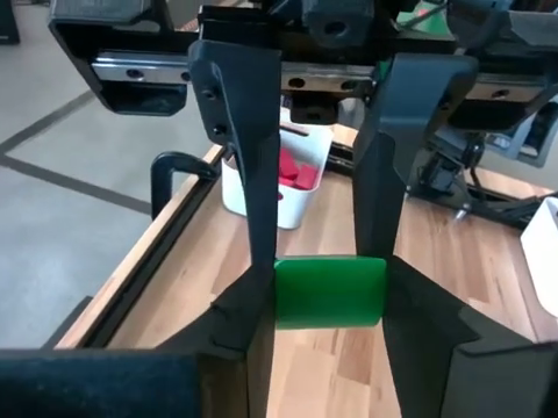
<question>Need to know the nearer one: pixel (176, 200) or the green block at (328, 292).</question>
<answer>The green block at (328, 292)</answer>
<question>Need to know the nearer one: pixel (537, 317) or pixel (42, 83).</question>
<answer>Pixel (537, 317)</answer>
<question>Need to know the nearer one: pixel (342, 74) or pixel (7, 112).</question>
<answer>Pixel (342, 74)</answer>
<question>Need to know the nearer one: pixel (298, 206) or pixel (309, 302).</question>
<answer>Pixel (309, 302)</answer>
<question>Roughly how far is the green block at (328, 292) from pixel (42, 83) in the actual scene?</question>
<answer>290.4 cm</answer>
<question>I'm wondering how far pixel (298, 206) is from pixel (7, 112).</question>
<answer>228.4 cm</answer>
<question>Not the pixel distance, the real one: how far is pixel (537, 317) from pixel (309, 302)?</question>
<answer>57.3 cm</answer>
